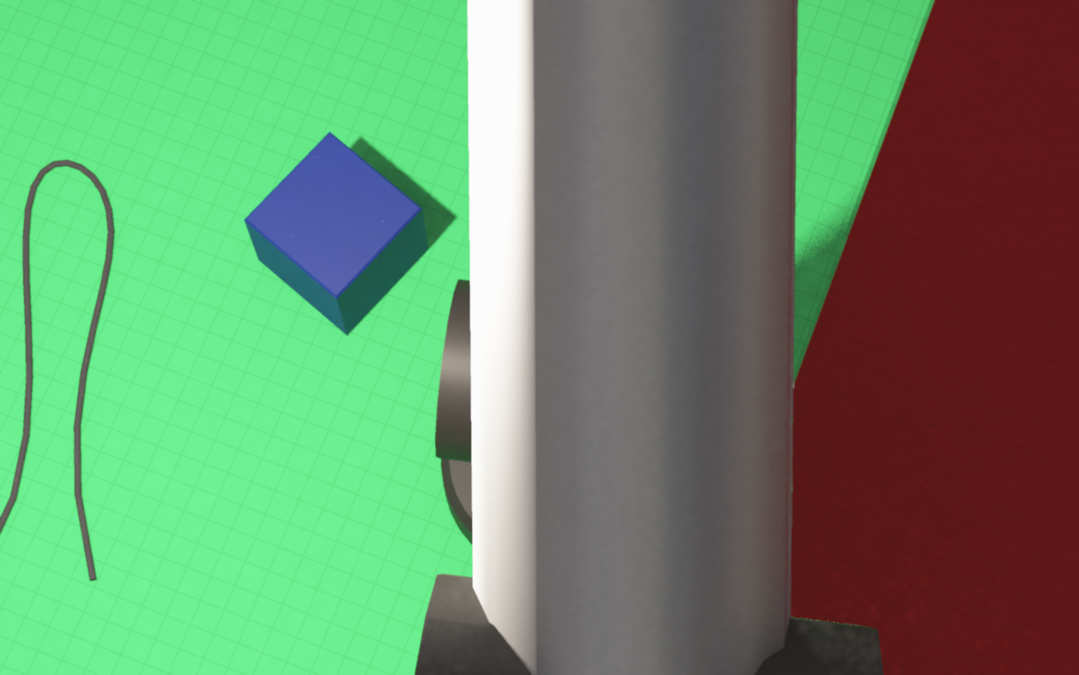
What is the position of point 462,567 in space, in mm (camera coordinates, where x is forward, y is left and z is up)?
(1044, 35, -103)

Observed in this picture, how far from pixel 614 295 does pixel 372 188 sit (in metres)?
0.680

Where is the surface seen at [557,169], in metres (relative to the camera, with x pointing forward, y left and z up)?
(0.367, -0.003, 0.027)

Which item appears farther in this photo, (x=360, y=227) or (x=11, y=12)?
(x=11, y=12)

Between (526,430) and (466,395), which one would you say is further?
(466,395)

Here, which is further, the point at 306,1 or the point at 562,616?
the point at 306,1

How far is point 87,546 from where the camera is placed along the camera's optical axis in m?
1.045

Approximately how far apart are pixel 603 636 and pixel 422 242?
27.84 inches

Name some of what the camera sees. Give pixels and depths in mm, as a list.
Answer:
- cube (338, 233): 1032 mm

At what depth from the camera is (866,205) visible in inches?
82.01

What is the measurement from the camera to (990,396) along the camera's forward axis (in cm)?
203.0

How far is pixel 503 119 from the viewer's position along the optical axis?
0.373 meters

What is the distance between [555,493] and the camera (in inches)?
14.77

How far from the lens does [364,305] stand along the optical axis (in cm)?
106.5

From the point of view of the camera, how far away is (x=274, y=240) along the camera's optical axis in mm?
1031

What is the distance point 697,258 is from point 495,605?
69 mm

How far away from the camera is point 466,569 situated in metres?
1.044

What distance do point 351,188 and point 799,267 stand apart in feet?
0.703
